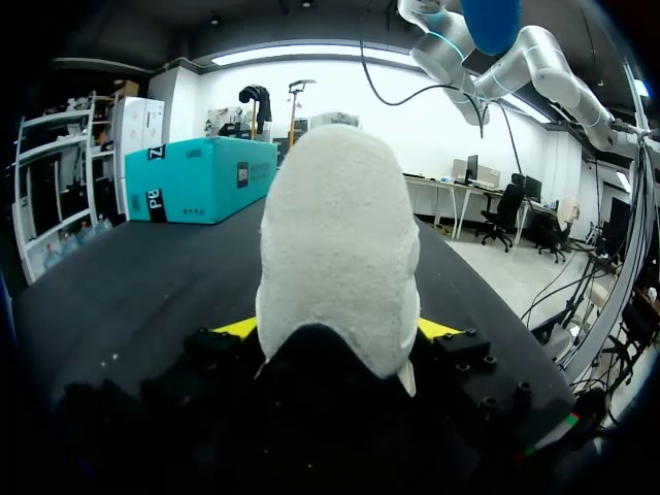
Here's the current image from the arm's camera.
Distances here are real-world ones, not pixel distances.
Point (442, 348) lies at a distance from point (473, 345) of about 12mm.
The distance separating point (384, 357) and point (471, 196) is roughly 3657mm.
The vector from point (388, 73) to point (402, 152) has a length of 1255mm.
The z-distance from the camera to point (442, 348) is 64mm.
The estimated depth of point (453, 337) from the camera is 70mm.
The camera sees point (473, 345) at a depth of 60mm.
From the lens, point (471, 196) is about 2914mm away.
